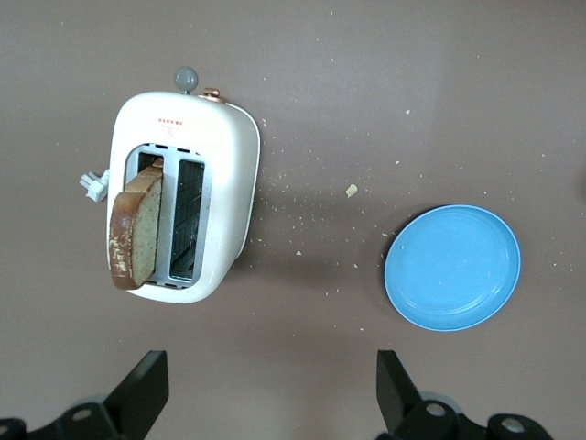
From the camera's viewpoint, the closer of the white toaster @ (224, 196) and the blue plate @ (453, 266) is the white toaster.
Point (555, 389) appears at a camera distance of 588 millimeters.
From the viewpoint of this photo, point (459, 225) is 517 millimeters away.
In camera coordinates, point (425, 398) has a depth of 598 millimeters.
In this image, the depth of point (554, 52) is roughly 462 millimeters.
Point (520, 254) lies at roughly 532 millimeters from the camera.
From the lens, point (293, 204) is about 522 millimeters away.
